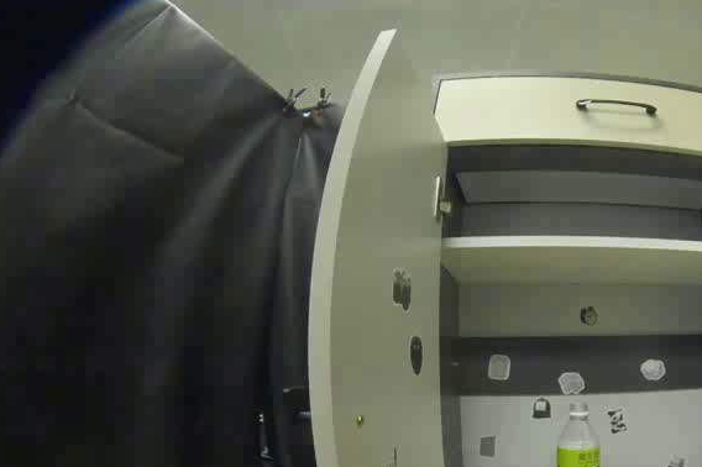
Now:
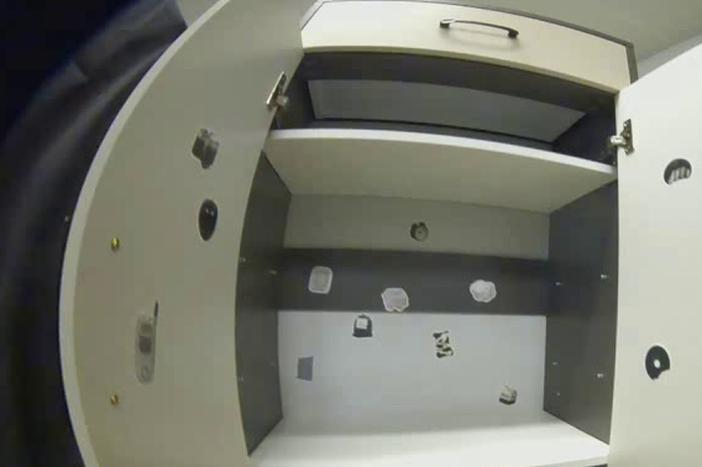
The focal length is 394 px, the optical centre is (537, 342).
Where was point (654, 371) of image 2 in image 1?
out of view
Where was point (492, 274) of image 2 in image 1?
[660, 353]
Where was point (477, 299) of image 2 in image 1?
[648, 378]
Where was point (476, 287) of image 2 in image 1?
[646, 366]
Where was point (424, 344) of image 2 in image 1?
[599, 421]
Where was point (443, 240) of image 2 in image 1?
[611, 322]
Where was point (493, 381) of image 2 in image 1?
[663, 451]
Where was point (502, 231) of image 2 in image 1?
[666, 309]
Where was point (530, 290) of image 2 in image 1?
[697, 365]
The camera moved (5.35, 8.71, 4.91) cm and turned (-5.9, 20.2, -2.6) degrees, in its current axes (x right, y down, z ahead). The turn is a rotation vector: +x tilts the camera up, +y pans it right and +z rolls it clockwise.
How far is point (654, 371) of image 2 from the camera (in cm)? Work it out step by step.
Same point in image 1: out of view, so can't triangulate
Depth ≈ 42.7 cm
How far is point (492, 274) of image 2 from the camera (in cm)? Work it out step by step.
Same point in image 1: (660, 353)
Lens distortion: too large to triangulate
Depth ≈ 69.0 cm
